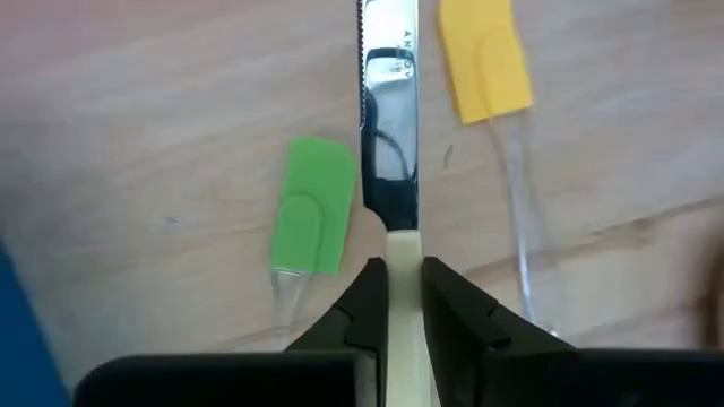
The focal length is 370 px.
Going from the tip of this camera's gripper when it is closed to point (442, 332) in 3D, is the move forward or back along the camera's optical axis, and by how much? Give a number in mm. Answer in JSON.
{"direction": "back", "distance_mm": 28}

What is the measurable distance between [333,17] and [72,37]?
112 mm

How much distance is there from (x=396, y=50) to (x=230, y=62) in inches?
3.89

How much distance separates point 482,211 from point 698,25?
0.433 ft

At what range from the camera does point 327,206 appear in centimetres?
16.4

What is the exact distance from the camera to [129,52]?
0.516 ft

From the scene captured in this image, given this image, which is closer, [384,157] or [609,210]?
[384,157]

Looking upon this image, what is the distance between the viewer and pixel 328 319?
0.07 m

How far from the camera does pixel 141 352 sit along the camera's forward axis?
0.17 meters

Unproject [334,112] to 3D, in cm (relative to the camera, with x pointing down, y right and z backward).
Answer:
(-4.3, -1.4, -16.6)

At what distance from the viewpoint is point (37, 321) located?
168 millimetres

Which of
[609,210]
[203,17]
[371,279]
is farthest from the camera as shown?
[609,210]

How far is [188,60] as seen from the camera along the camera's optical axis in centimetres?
15.9

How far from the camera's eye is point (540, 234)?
0.584ft

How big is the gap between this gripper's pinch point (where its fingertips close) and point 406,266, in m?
0.006

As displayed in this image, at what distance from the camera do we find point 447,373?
0.08 m

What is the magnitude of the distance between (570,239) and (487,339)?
14.3 centimetres

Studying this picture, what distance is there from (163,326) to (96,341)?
32 mm

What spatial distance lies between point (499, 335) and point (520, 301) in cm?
13.4

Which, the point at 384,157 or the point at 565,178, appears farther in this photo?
the point at 565,178

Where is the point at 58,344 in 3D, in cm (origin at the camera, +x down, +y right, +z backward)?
(6.4, -14.4, -17.0)

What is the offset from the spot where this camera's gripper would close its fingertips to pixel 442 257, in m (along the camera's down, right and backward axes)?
(0.005, 0.028, -0.067)

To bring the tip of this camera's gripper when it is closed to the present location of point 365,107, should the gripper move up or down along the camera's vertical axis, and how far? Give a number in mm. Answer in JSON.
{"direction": "up", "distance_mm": 45}

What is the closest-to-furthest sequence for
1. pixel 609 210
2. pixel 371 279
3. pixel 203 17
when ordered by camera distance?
1. pixel 371 279
2. pixel 203 17
3. pixel 609 210

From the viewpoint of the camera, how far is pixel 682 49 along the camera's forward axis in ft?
0.56

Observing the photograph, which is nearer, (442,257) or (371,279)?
(371,279)

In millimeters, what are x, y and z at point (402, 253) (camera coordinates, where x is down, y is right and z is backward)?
(13, 10, -103)
